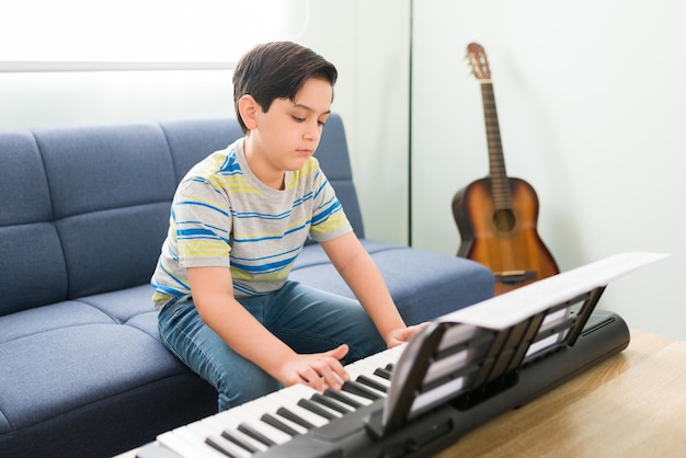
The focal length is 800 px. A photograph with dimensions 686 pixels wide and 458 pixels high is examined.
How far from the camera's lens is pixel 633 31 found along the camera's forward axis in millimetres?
2621

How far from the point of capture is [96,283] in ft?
7.09

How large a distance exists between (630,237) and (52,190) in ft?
6.15

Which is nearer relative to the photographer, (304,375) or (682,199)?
(304,375)

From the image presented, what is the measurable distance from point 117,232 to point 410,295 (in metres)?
0.82

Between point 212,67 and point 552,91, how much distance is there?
4.00 ft

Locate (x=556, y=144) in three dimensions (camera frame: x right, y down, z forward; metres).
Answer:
(0.78, -0.31, 2.91)

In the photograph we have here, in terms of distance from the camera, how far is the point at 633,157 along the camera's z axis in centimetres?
268

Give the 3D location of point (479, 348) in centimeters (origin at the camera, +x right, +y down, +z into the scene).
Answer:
(18, 15, 102)

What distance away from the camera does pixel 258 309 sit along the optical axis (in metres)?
1.73

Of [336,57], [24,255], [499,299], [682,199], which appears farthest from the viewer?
[336,57]

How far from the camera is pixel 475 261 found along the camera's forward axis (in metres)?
2.76

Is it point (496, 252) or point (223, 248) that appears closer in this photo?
point (223, 248)

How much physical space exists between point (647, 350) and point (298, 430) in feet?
2.47

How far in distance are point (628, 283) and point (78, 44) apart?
6.47ft

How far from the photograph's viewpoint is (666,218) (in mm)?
2633

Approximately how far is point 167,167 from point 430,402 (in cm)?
149

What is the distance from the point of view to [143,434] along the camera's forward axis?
5.39 feet

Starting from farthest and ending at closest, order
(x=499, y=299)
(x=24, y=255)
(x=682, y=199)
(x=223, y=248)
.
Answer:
(x=682, y=199) > (x=24, y=255) > (x=223, y=248) > (x=499, y=299)

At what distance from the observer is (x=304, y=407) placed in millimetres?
1124

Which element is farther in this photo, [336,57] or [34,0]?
[336,57]

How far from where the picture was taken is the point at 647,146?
2643mm

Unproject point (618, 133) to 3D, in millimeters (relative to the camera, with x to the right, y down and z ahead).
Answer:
(936, -326, 2709)
